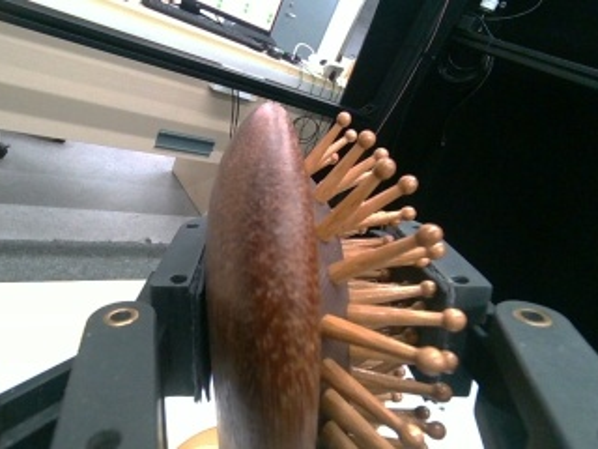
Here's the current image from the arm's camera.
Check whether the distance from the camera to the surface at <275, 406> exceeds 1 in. Yes
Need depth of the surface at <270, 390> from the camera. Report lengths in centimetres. 6.6
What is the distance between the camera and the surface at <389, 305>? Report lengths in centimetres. 9.8
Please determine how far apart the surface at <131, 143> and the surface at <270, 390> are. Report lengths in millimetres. 1366
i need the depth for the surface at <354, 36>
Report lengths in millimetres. 4887
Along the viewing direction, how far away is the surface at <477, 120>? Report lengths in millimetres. 1288
